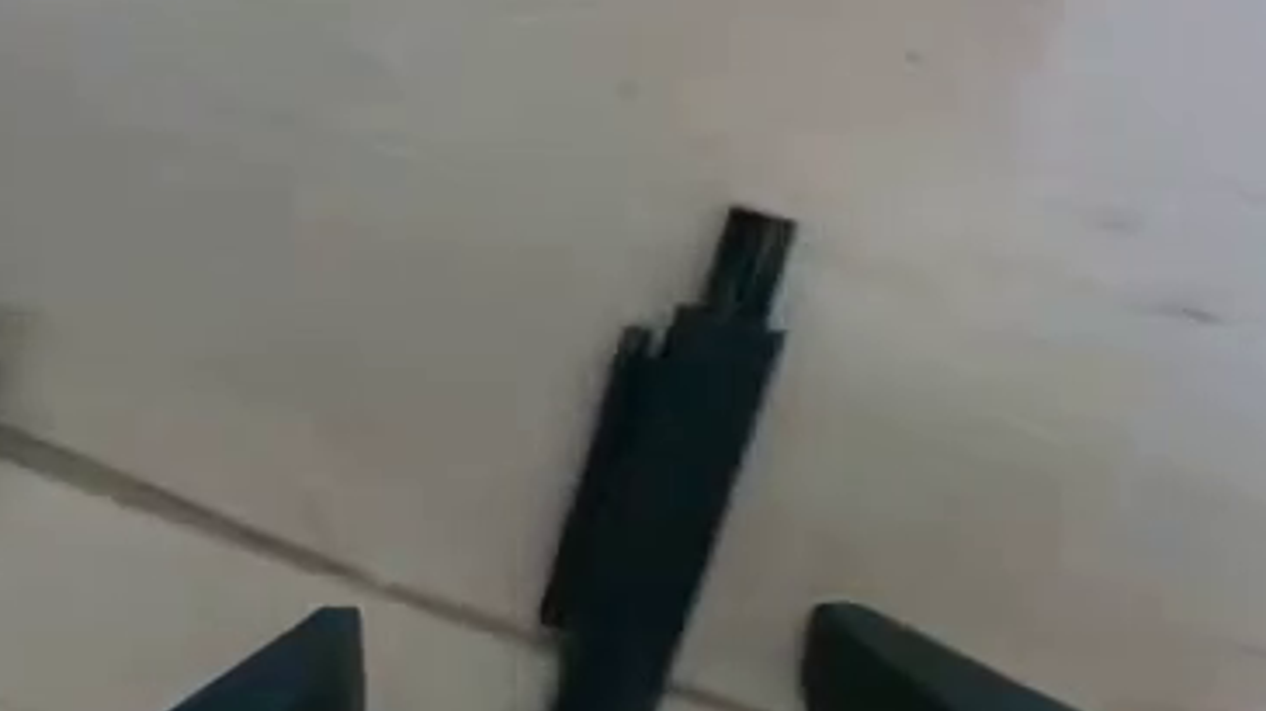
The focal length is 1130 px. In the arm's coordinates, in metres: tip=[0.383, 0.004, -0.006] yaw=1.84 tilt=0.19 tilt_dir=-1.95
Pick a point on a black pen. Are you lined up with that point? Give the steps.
Black pen: pixel (622, 598)
Going straight down, the gripper lands at: (624, 668)
Offset right in the picture ≈ 0.000 m
Offset up in the picture ≈ 0.008 m
Picture right, in the arm's axes = (cos(yaw), sin(yaw)) = (cos(1.84), sin(1.84)) = (-0.266, 0.964)
Picture up, in the arm's axes = (-sin(yaw), cos(yaw)) = (-0.964, -0.266)
Move = offset right * picture right + offset up * picture up = 0.000 * (-0.266, 0.964) + 0.008 * (-0.964, -0.266) = (-0.008, -0.002) m
Goal = tip + move = (0.383, 0.004) + (-0.008, -0.002) = (0.375, 0.002) m
Length of the move = sqrt((-0.008)^2 + (-0.002)^2) = 0.008 m
Lined up (within 0.02 m)? 0.008 < 0.02, so yes
